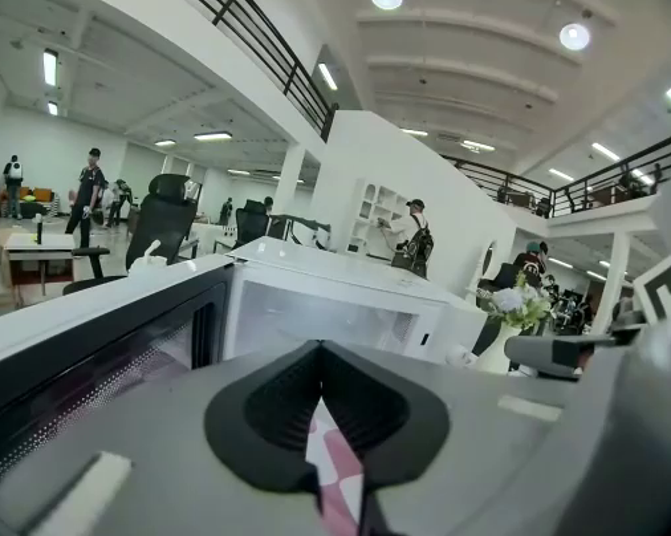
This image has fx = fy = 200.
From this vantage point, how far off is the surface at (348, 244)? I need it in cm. 284.2 centimeters.
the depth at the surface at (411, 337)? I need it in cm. 33.0 centimeters.
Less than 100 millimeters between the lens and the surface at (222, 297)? No.
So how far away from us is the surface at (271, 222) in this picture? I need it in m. 2.485 meters.
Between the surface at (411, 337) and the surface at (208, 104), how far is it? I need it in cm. 311.3 centimeters.
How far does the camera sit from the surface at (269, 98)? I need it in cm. 180.9 centimeters.
